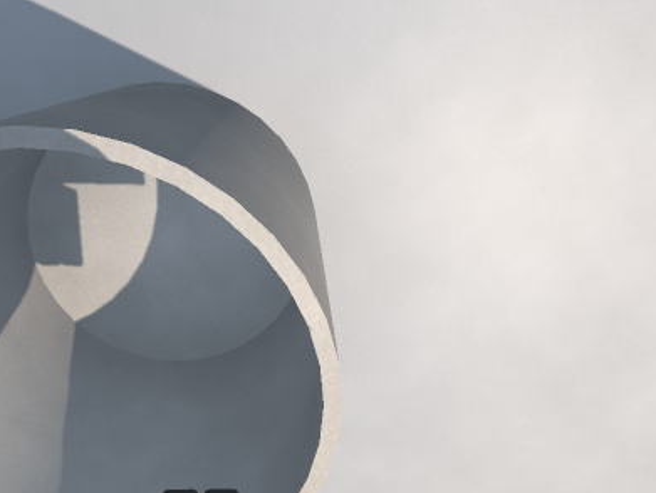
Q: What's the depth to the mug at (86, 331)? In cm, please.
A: 18.3 cm from the camera.
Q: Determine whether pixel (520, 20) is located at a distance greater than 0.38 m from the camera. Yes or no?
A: No
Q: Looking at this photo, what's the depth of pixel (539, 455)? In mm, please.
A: Maybe 214 mm.
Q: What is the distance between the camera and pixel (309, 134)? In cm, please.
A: Its depth is about 17.3 cm.
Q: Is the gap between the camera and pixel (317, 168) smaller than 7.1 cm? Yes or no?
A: No
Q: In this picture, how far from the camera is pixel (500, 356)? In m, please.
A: 0.200 m, roughly.
